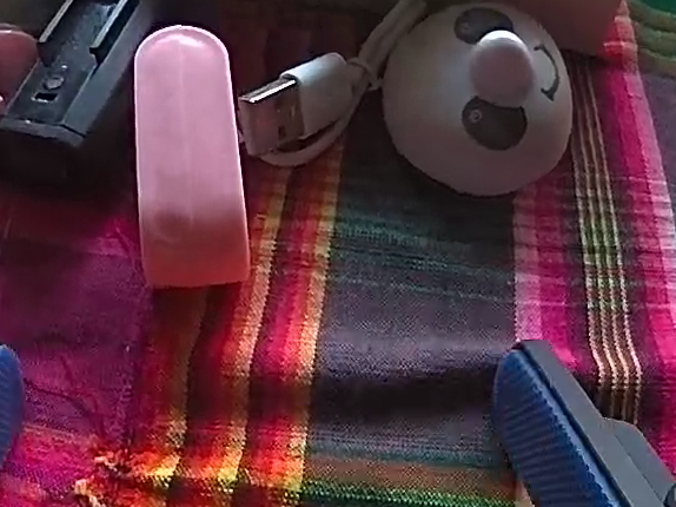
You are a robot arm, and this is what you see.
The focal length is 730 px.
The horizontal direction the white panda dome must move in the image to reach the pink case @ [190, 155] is left.
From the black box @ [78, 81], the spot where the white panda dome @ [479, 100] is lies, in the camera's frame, 79 millimeters right, 3 millimeters down and 0 millimeters forward.
